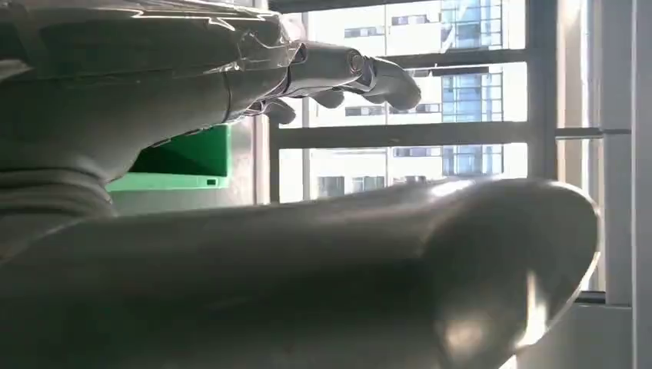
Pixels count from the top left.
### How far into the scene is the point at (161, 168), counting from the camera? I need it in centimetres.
43.0cm

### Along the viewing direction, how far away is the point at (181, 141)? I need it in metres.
0.429m

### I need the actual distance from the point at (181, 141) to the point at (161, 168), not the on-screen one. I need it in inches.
1.8in

